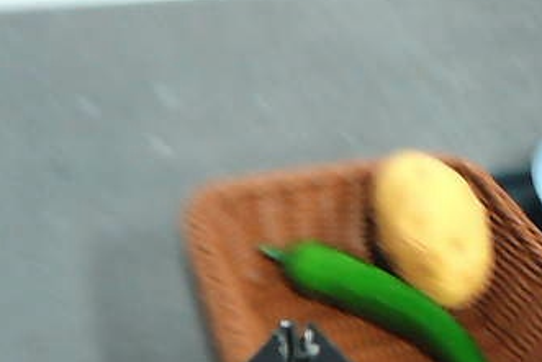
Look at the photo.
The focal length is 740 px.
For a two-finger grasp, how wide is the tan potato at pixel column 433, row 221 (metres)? 0.063 metres
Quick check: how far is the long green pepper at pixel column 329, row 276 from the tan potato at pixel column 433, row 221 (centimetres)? 6.6 centimetres
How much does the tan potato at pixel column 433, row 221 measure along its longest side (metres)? 0.096 metres
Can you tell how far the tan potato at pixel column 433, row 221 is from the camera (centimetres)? 41.6 centimetres
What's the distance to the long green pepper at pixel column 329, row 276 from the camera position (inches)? 16.8 inches
